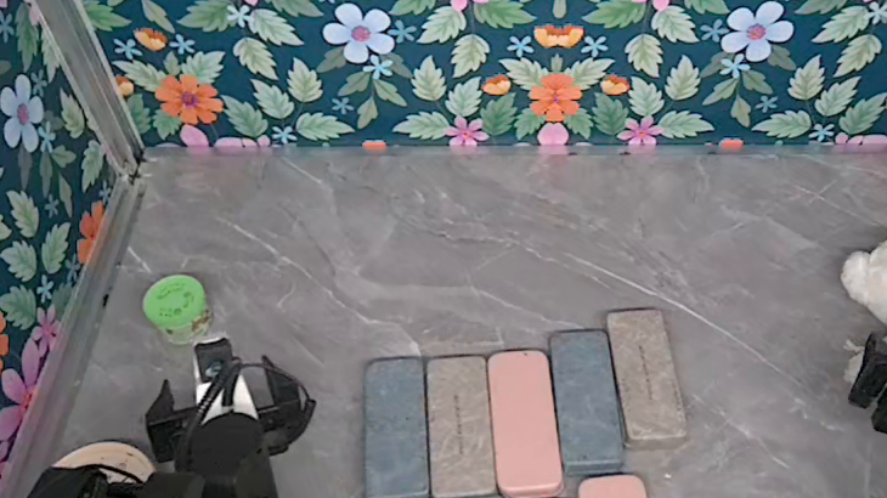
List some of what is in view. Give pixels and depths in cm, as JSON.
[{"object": "grey case with red glasses", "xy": [395, 430], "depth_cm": 92.9}, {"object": "grey case with black glasses", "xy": [458, 386], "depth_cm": 96.0}, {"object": "green case with black glasses", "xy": [648, 392], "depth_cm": 95.9}, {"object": "green case with olive glasses", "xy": [585, 399], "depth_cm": 94.8}, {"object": "pink case with brown glasses", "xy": [523, 400], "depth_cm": 95.3}]
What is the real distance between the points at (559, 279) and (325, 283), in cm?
28.7
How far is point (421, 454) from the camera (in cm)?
91.3
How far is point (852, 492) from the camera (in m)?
0.919
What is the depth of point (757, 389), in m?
0.993
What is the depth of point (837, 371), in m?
1.002
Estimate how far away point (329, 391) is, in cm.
99.5
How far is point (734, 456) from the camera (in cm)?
94.8
